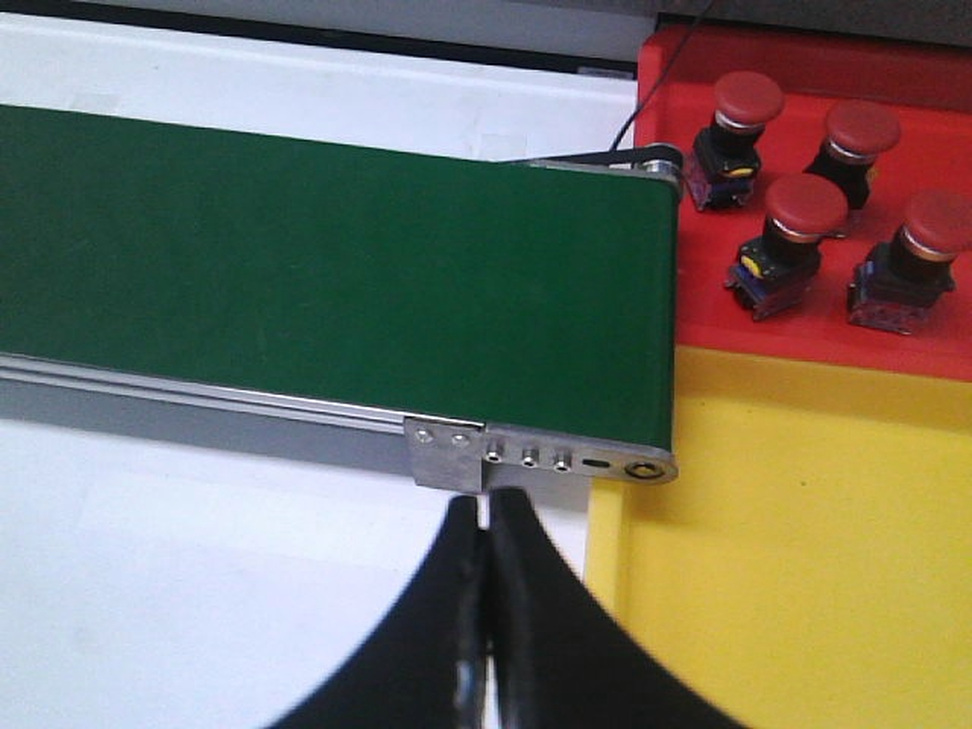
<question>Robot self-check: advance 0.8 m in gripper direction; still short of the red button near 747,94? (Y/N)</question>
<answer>N</answer>
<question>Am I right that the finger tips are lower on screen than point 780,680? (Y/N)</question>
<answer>N</answer>
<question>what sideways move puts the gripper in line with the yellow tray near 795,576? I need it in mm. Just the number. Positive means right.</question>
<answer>137</answer>
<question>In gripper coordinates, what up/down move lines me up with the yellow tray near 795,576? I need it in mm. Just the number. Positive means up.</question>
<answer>-145</answer>
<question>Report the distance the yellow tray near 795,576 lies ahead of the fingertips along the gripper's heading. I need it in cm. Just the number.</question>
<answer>18.5</answer>
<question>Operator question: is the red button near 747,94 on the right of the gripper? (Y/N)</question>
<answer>Y</answer>
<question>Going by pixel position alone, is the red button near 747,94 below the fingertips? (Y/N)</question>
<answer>N</answer>
